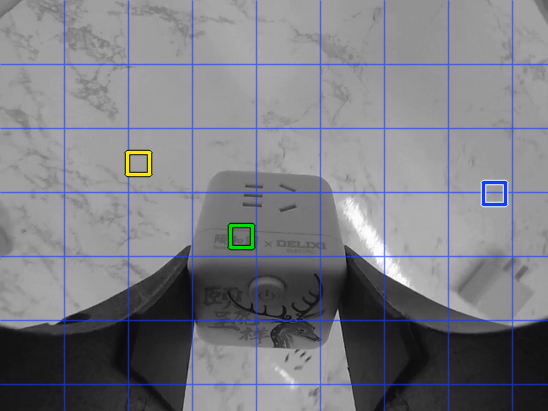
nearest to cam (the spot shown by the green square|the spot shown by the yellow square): the spot shown by the green square
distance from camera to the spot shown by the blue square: 12.0 in
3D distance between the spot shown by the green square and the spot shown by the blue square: 11.2 in
